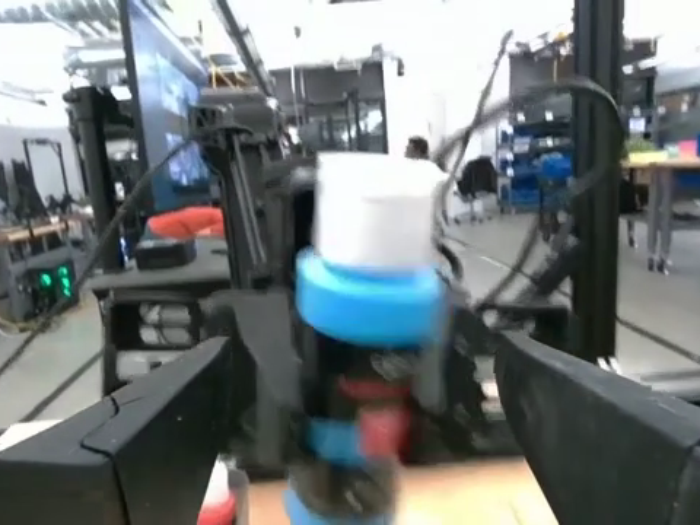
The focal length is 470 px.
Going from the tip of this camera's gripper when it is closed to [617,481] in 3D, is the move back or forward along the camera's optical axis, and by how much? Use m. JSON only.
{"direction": "back", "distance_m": 0.038}

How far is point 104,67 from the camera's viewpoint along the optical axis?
477.9cm

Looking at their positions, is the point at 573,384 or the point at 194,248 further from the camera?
the point at 194,248

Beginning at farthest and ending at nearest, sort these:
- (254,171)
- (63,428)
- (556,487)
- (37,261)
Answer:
(37,261) > (254,171) > (556,487) > (63,428)

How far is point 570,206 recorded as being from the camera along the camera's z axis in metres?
0.489

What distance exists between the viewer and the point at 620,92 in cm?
46.4

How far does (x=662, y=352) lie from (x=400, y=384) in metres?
3.062

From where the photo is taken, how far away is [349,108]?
5.144 metres

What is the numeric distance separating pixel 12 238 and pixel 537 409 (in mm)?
5089

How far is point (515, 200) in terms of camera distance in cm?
551.9

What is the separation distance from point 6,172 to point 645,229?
6.263 metres

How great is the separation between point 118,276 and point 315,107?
447.9cm

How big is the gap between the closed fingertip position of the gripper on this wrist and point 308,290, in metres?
0.030

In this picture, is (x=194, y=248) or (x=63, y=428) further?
(x=194, y=248)

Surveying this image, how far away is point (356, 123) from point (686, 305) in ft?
11.192

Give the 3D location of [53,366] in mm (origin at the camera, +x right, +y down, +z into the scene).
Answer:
(-2045, 719, 3089)

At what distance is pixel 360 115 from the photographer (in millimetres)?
5178

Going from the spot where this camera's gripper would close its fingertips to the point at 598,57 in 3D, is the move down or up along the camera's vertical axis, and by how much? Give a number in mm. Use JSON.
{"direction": "up", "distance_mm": 210}

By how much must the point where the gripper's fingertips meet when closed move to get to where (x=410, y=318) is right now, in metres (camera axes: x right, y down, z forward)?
(0.014, -0.005, 0.022)

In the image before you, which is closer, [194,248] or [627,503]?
[627,503]

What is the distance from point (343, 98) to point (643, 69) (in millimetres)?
2986

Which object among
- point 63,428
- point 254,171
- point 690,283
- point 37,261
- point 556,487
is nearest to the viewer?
point 63,428

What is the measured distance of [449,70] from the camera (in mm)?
5165

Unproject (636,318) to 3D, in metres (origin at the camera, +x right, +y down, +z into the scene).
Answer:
(1.811, 0.358, 3.104)

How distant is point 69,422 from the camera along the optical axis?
0.064m

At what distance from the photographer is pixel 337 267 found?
13.3cm

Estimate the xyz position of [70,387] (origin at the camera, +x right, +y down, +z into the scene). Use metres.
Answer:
(-1.730, 0.773, 2.785)
